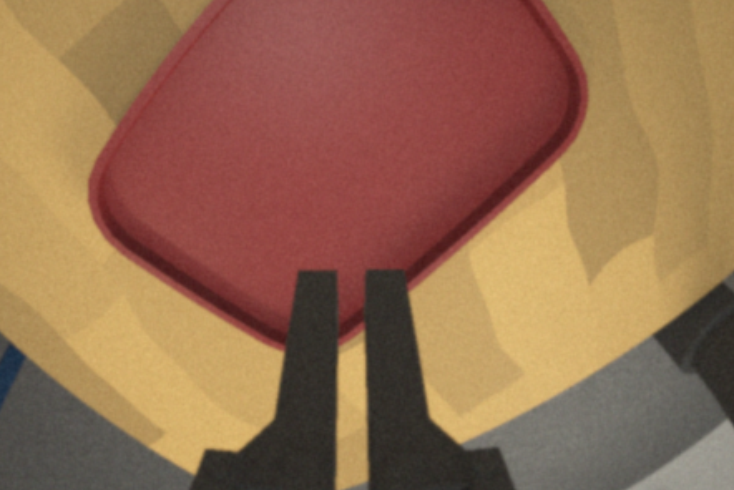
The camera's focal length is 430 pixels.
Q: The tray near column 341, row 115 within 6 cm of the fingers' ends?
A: nope
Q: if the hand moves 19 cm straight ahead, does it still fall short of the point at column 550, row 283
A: nope
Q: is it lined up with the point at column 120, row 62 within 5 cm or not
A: nope
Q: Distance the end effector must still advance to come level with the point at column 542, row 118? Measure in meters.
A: It's 0.095 m.
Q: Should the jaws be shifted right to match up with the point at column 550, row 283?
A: yep
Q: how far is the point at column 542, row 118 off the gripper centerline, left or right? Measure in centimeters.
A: Roughly 8.7 cm to the right.
